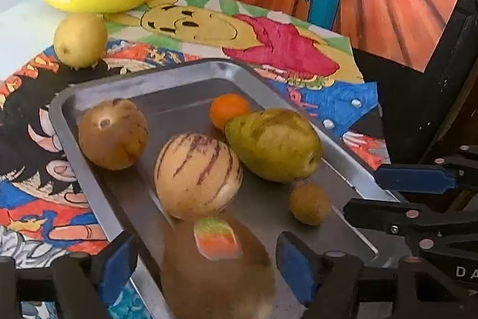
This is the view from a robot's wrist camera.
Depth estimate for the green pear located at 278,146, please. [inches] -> 8.9 inches or so.
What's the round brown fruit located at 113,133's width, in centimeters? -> Roughly 4.7 centimeters.
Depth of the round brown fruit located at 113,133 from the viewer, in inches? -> It's about 8.6 inches away.
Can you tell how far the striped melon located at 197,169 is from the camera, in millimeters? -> Maybe 194 millimeters.
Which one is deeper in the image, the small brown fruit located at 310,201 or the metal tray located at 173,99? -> The metal tray lies farther out.
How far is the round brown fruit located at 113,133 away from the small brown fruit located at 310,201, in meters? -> About 0.134 meters apart.
